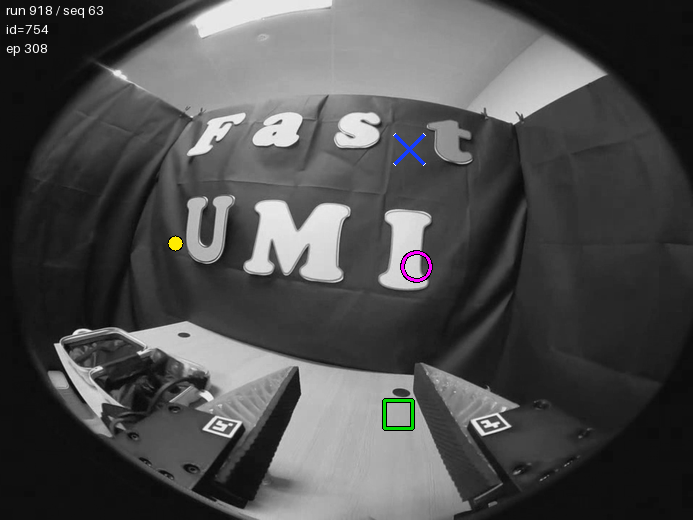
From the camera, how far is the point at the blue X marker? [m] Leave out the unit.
0.82
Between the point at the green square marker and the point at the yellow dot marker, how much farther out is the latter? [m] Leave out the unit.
0.36
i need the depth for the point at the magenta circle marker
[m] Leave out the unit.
0.76
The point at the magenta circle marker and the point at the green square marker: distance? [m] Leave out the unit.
0.55
